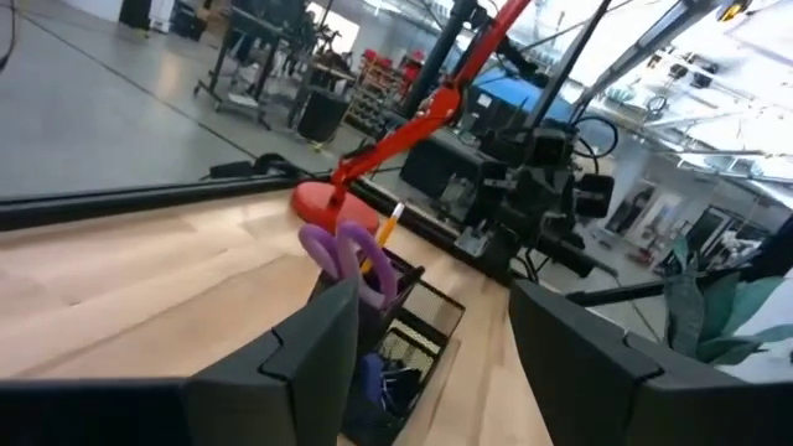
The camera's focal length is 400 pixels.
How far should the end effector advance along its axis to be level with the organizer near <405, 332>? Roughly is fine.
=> 28 cm
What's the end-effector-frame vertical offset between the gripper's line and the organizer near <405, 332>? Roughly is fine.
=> down: 20 cm
